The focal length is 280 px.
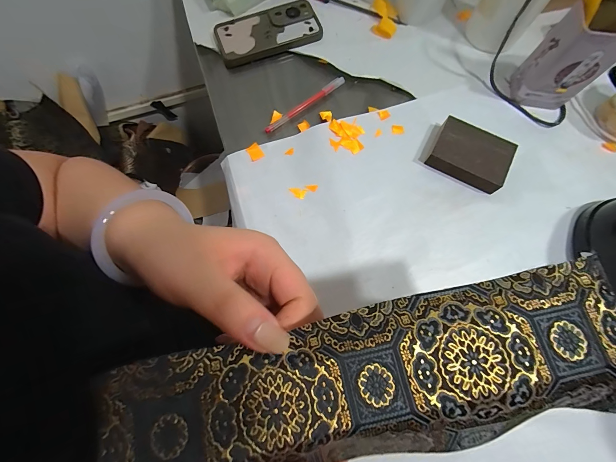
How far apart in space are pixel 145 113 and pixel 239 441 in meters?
0.96

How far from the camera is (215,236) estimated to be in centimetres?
17.3

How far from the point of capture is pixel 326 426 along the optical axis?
0.12m

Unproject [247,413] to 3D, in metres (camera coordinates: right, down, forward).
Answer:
(-0.027, 0.082, 0.125)

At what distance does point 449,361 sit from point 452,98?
0.41 metres

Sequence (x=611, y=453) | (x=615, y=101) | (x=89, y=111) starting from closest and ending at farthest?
(x=611, y=453)
(x=615, y=101)
(x=89, y=111)

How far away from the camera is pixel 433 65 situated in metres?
0.43

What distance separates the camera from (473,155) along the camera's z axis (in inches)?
14.30

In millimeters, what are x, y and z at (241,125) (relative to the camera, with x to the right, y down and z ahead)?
(-101, -162, 425)

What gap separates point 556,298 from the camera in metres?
0.14

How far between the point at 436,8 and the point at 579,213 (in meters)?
0.37

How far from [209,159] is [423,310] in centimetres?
90.1

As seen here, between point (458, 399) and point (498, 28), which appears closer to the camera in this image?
point (458, 399)

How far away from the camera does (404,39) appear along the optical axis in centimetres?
44.5

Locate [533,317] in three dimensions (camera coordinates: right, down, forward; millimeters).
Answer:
(109, 42, 134)

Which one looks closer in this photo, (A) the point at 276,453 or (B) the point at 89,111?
(A) the point at 276,453

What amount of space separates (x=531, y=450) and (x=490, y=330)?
28.6cm

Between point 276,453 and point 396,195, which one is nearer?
point 276,453

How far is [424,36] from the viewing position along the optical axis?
44.8 cm

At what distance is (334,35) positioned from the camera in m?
0.45

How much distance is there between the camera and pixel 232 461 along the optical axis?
12.0 centimetres

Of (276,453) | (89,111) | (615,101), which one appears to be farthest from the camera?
(89,111)

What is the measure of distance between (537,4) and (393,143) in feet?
0.84
